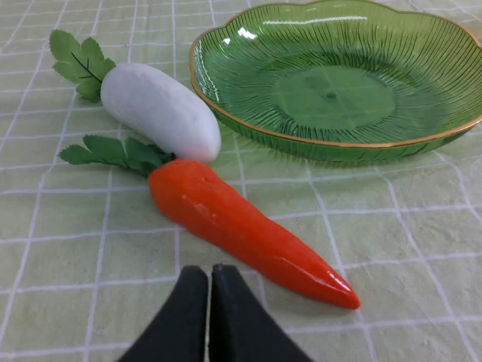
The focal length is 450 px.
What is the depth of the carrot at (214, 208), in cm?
28.9
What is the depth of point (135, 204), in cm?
31.4
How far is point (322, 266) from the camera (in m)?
0.25
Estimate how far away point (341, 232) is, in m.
0.28
